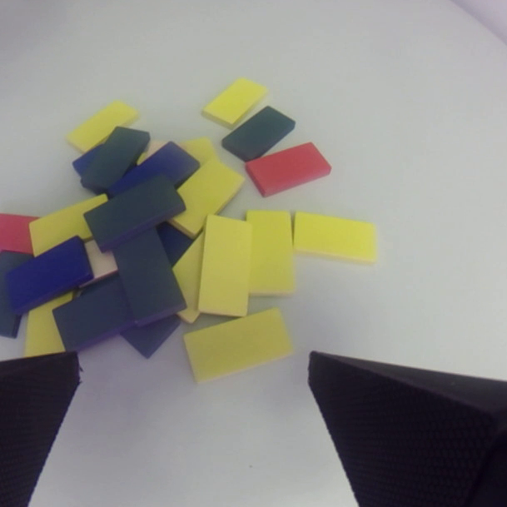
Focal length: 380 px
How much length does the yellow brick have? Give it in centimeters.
4.2 centimeters
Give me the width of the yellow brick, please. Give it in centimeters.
2.1 centimeters
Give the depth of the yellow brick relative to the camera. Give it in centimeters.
15.3 centimeters
